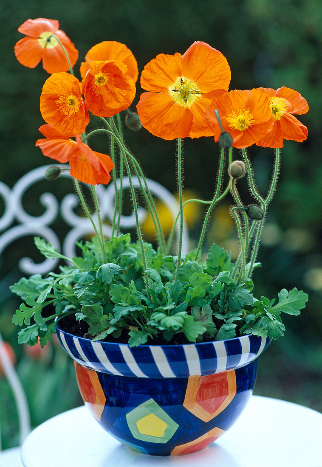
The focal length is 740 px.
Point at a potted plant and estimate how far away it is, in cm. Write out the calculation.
Position in the image: (138, 289)
Opposite edges: (122, 44), (171, 453)
Span in the image = √((171 - 122)² + (453 - 44)²) = 412 px
Actual span ≈ 48.8 cm
Distance = focal length · actual span / span in the image = 740 · 48.8 / 412 = 87.7 cm
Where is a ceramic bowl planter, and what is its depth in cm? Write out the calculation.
Position in the image: (165, 389)
Opposite edges: (79, 387), (251, 391)
Span in the image = √((251 - 79)² + (391 - 387)²) = 172 px
Actual span ≈ 20.2 cm
Distance = focal length · actual span / span in the image = 740 · 20.2 / 172 = 86.9 cm
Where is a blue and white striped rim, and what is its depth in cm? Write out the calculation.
Position in the image: (162, 355)
Opposite edges: (63, 348), (258, 355)
Span in the image = √((258 - 63)² + (355 - 348)²) = 195 px
Actual span ≈ 22.2 cm
Distance = focal length · actual span / span in the image = 740 · 22.2 / 195 = 84.2 cm
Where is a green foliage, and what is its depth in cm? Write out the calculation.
Position in the image: (148, 304)
Opposite edges: (13, 290), (303, 307)
Span in the image = √((303 - 13)² + (307 - 290)²) = 290 px
Actual span ≈ 35.3 cm
Distance = focal length · actual span / span in the image = 740 · 35.3 / 290 = 90.1 cm
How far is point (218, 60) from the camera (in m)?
0.857
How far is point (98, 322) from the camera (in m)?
0.883
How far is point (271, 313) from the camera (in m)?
0.909
